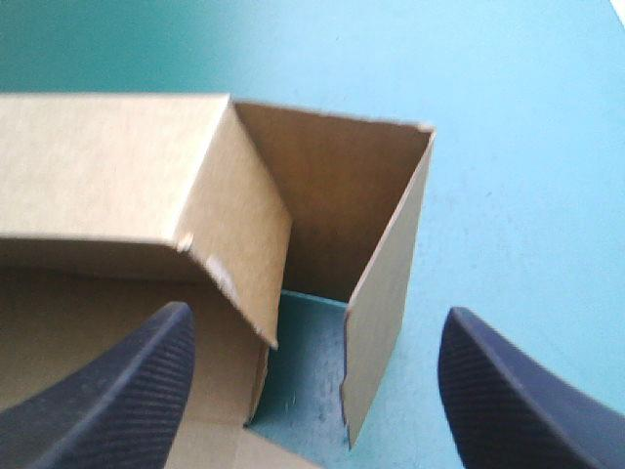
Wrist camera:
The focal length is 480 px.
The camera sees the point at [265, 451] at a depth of 31 centimeters.
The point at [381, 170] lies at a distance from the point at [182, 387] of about 14 centimeters.
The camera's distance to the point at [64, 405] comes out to 7 centimeters.
